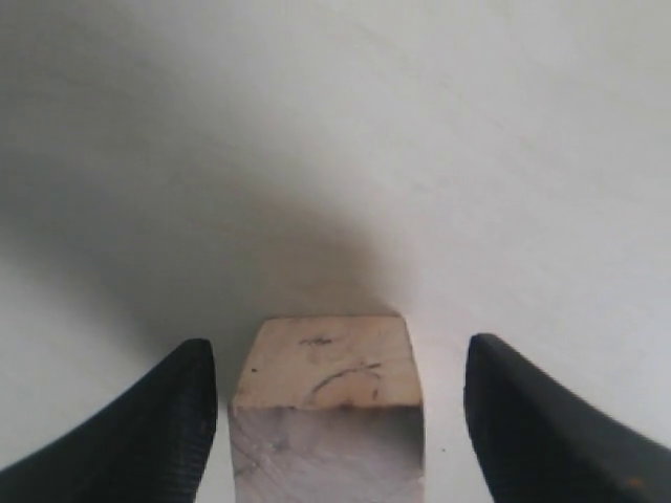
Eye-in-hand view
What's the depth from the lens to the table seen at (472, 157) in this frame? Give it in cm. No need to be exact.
13 cm
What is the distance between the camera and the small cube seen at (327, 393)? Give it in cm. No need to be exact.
11 cm
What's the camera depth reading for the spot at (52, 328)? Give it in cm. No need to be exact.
15 cm
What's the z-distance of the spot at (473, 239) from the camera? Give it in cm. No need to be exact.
13 cm
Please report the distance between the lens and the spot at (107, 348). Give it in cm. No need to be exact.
15 cm
